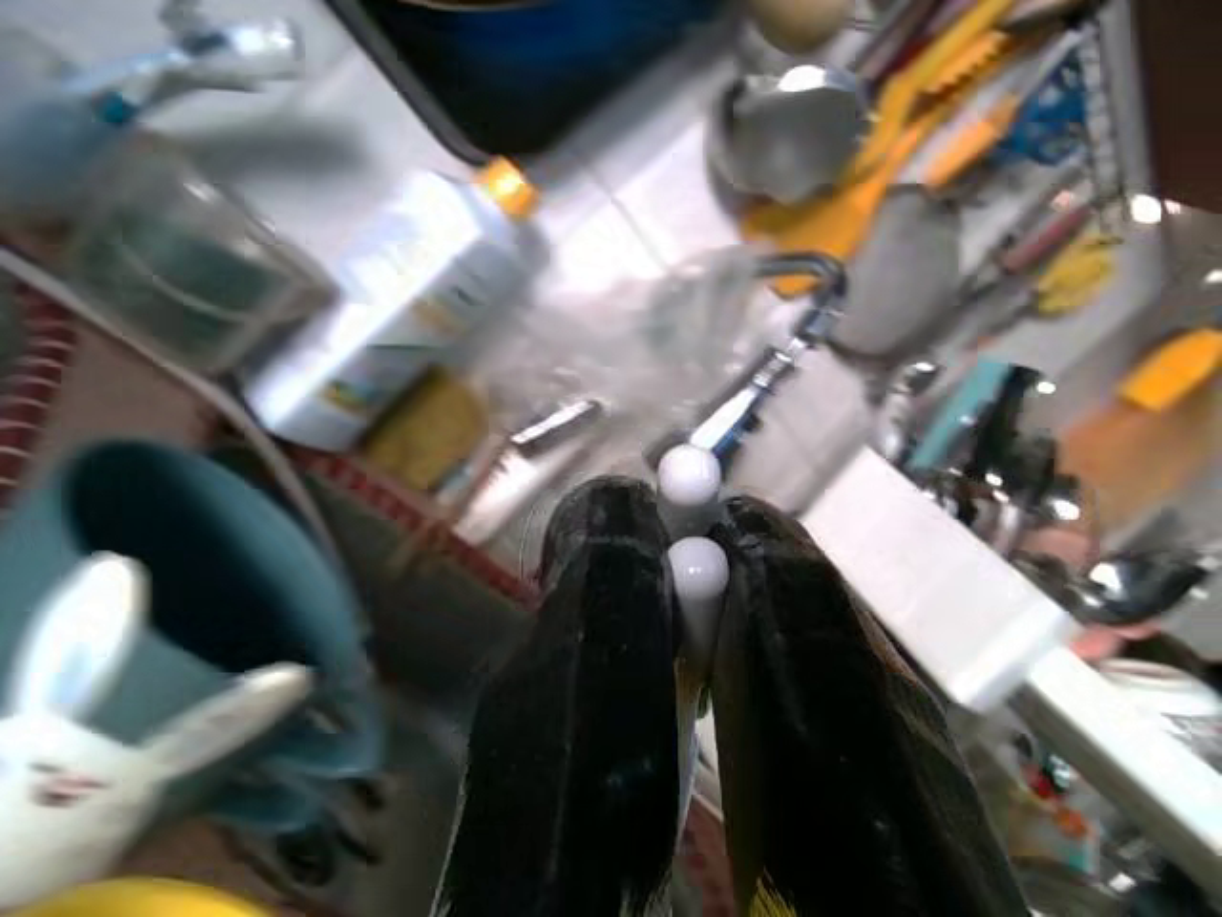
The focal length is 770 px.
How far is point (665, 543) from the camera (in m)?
0.087
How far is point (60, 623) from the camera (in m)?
0.150
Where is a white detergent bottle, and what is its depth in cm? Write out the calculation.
Pixel: (440, 258)
Opposite edges: (268, 428), (520, 176)
Size in the image = sqrt((520 - 268)^2 + (428 - 176)^2) = 356 px
Physical size ≈ 22.7 cm
Depth = focal length * physical size / size in the image = 770 * 22.7 / 356 = 49.1 cm
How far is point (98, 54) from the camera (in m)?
0.413
